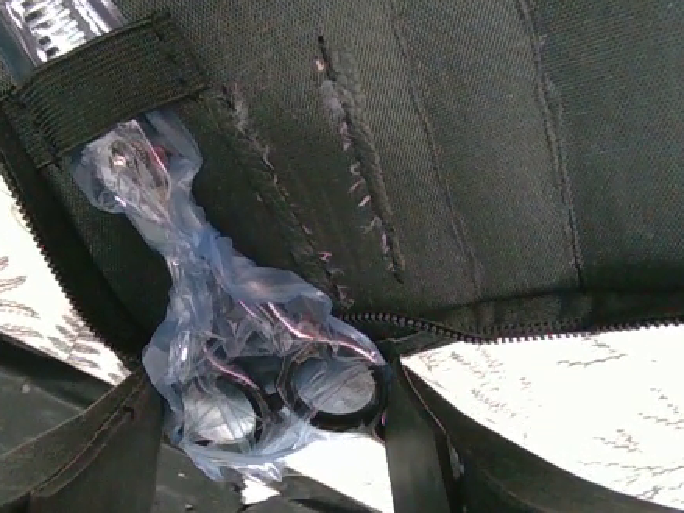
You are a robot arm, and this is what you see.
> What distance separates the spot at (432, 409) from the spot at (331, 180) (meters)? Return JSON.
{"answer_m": 0.052}
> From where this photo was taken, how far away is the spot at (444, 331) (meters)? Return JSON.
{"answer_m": 0.148}
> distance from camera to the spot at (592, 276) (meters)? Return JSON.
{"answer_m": 0.144}
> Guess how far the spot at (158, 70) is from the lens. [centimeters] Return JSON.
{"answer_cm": 12.1}
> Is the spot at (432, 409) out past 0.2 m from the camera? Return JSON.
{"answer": false}
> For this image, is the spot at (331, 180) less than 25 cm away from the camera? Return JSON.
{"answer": true}
